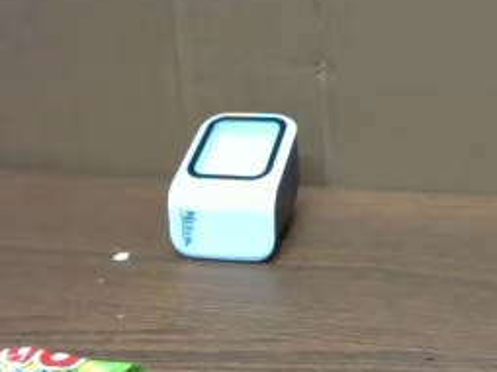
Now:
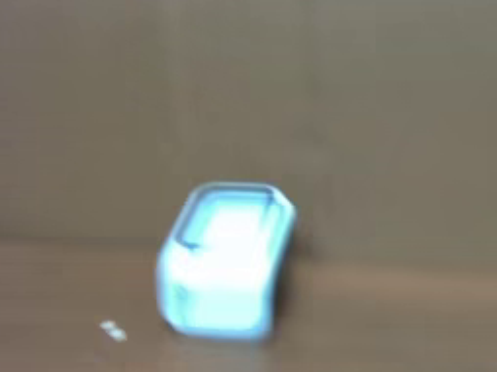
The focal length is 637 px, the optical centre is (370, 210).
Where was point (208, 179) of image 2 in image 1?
[214, 108]
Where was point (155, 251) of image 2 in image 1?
[166, 182]
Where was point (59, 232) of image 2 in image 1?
[60, 160]
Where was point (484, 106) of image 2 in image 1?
[494, 23]
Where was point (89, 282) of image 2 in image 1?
[92, 209]
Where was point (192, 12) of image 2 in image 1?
out of view
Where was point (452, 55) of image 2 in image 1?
out of view
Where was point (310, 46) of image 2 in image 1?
out of view
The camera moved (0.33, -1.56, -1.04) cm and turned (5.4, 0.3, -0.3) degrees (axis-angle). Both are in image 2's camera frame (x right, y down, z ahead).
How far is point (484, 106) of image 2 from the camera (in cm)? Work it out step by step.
In image 1: (494, 23)
Lens distortion: small
With the camera's turn undone = (494, 23) rotated by (-5.4, -0.3, 0.3) degrees = (489, 87)
Disparity in y = 87 − 106 = -19 px
Pixels from centre = 87 − 210 = -123 px
Depth = (focal length × move down − pixels from centre × move ahead) / disparity = (637 × (-1.56) − (-123) × (-1.04)) / (-19) = (-993.72 − 127.92) / (-19) = -1121.64 / (-19) = 59.0 cm
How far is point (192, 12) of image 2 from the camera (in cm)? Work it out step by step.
In image 1: out of view, so can't triangulate
Depth by eye ≈ 61.9 cm
